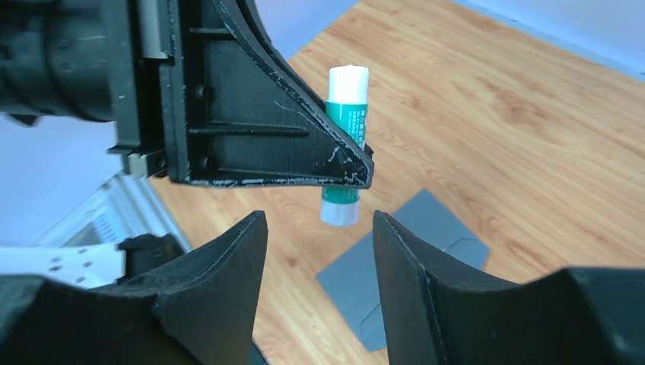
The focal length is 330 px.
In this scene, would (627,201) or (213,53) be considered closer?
(213,53)

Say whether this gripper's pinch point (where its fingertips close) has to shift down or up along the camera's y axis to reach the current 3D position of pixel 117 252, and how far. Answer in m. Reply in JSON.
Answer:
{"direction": "down", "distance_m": 0.071}

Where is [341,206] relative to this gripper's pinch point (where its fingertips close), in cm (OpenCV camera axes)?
(1.7, -0.6, 0.7)

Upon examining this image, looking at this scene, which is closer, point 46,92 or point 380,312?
point 46,92

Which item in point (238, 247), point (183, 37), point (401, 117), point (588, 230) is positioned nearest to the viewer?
point (238, 247)

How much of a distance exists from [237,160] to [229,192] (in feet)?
1.541

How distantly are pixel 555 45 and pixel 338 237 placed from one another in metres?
0.515

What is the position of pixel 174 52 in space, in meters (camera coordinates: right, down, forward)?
(-0.055, -0.048, 0.123)

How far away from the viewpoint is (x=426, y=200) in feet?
1.665

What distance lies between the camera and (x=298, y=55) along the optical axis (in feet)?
2.338

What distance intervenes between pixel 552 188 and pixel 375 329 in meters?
0.326

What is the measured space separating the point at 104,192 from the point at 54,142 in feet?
0.461

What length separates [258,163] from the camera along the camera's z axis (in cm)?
14.8

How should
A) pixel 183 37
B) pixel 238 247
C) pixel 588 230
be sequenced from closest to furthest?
1. pixel 238 247
2. pixel 183 37
3. pixel 588 230

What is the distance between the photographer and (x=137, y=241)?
42.3 cm

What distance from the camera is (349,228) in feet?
1.697

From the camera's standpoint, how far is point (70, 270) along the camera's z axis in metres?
0.360

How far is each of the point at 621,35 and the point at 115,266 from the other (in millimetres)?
811

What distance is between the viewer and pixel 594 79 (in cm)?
52.9

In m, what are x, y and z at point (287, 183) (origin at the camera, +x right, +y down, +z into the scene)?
(-0.014, 0.001, 0.146)

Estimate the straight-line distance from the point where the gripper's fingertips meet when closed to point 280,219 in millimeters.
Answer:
411

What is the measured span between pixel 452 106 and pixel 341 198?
0.489 m

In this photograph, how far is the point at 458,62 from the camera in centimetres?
60.5

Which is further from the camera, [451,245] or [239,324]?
[451,245]

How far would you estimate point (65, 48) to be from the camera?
0.424 feet

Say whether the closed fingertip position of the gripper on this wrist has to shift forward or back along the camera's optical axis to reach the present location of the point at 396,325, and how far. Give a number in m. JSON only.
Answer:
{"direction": "back", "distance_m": 0.048}

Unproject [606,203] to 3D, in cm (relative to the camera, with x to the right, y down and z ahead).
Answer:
(39.7, 3.1, 44.6)
